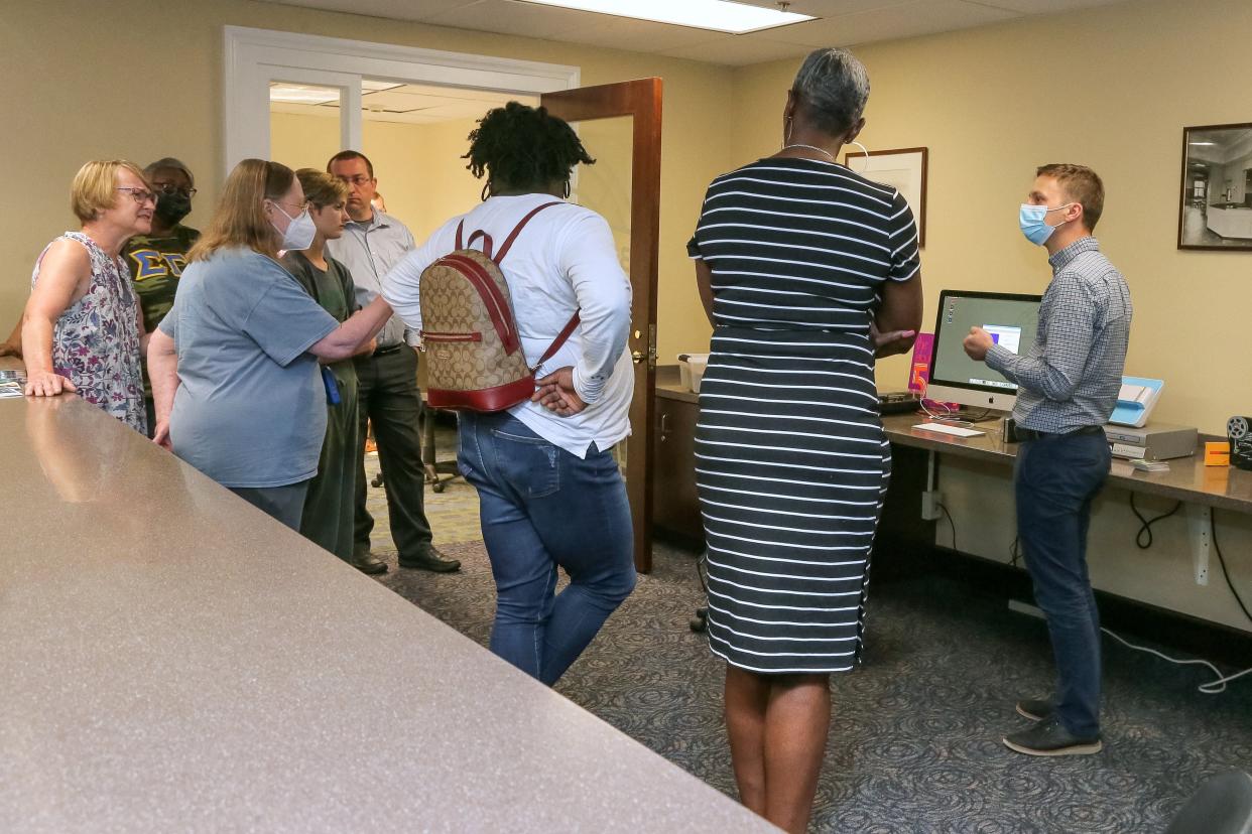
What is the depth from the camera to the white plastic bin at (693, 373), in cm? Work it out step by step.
Edges: (693, 352), (693, 392)
Real size parallel to the image plane ≈ 16.1 cm
Size in pixels = 392 − 352 = 40 px
Focal length ≈ 1160 px
Distance = focal length × real size ÷ size in pixels = 1160 × 16.1 ÷ 40 = 466.9 cm
